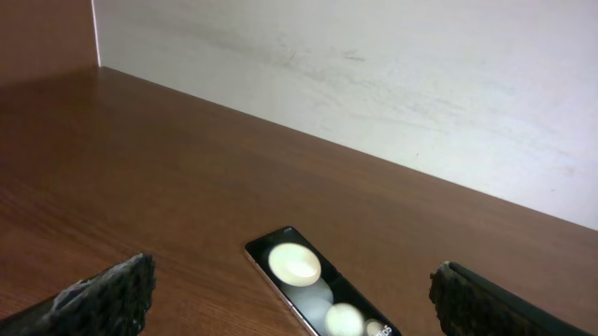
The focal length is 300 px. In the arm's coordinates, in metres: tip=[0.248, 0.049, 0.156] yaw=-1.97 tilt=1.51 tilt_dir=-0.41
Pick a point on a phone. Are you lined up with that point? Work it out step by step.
Phone: at (329, 306)
Where the gripper would land if it went straight down: below the image
Gap right in the image: about 0.070 m
Gap up in the image: about 0.116 m
Image right, in the arm's axes = (cos(yaw), sin(yaw)) = (cos(-1.97), sin(-1.97)) = (-0.389, -0.921)
Image up, in the arm's axes = (-sin(yaw), cos(yaw)) = (0.921, -0.389)
Move = gap right * image right + gap up * image up = 0.070 * (-0.389, -0.921) + 0.116 * (0.921, -0.389) = (0.080, -0.110) m
Goal = tip + move = (0.248, 0.049) + (0.080, -0.110) = (0.328, -0.061) m
Distance to move = sqrt(0.080^2 + (-0.110)^2) = 0.136 m
Lined up (within 0.02 m)? 0.136 >= 0.02, so no
